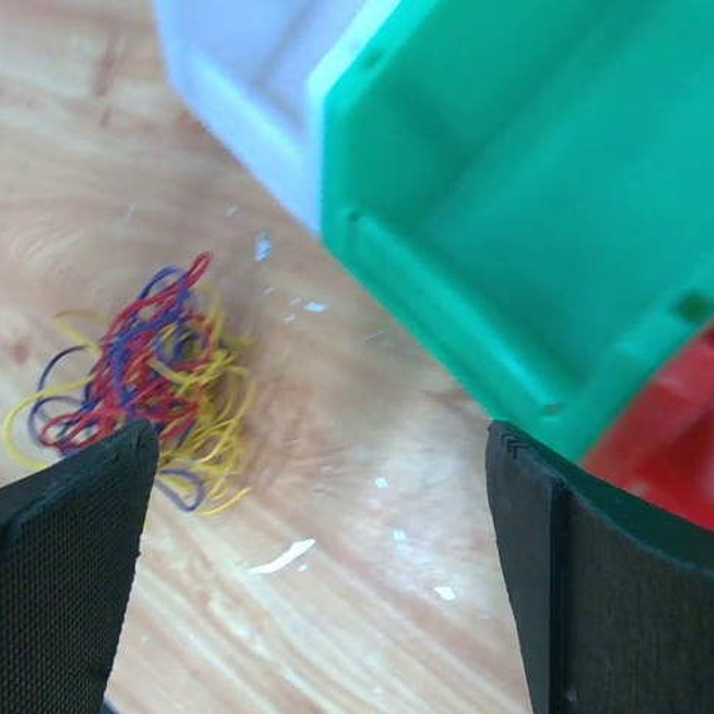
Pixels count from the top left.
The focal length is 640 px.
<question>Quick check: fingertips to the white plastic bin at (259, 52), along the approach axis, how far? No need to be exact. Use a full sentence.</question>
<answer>Only counting the approach direction, the white plastic bin at (259, 52) is forward of the fingertip plane by 22 centimetres.</answer>
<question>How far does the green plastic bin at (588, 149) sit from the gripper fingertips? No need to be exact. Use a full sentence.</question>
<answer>The green plastic bin at (588, 149) lies roughly 15 centimetres from the fingertips.</answer>
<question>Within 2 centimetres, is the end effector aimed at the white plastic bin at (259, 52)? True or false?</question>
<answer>False.</answer>
